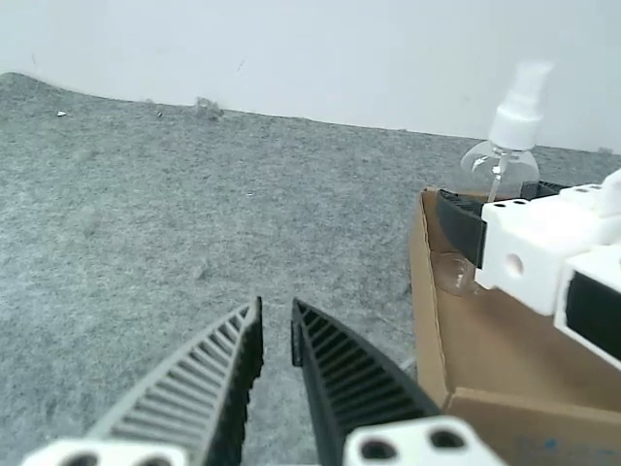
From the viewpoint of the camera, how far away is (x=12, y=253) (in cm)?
33.9

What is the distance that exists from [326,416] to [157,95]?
1.907ft

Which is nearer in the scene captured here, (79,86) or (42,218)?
(42,218)

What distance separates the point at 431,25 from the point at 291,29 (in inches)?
6.04

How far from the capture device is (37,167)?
439 millimetres

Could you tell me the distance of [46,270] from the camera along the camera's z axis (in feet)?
1.078

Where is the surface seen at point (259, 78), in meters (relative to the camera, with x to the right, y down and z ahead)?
(-0.063, -0.199, 0.540)

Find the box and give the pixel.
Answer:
(432,321)

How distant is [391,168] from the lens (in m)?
0.470

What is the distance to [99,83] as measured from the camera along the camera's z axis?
0.587m

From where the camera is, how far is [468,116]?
0.524 m

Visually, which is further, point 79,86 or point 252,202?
point 79,86

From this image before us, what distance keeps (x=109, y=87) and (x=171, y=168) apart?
226 millimetres

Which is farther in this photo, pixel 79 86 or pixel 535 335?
pixel 79 86

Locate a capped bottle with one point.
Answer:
(505,146)

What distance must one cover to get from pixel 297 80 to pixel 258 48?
5.7cm

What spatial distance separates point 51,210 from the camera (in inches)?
15.40

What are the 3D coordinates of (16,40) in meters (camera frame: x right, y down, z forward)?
(-0.387, -0.262, 0.572)

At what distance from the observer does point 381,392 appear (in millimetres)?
86
